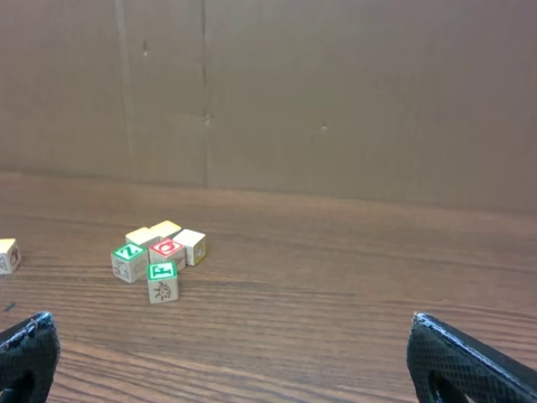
Operator: The red-marked cube at [168, 251] is on the left or the right of the end effector? Format: JSON
Robot: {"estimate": "left"}
Operator: The block at [1, 258] is on the left or the right of the end effector? Format: JSON
Robot: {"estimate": "left"}
Operator: The green-marked cube at [130, 256] is on the left or the right of the end effector? Format: JSON
Robot: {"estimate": "left"}
Operator: What's the remaining forward stroke to the red-marked cube at [168, 251], in mm? Format: JSON
Robot: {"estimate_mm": 282}
Operator: The block at [1, 258]: still ahead of the fingertips after they advance 400 millimetres in the direction they face? Format: JSON
Robot: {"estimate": false}
Operator: Distance the end effector must still advance to draw level with the green-marked cube at [130, 256], in mm? Format: JSON
Robot: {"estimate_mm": 269}
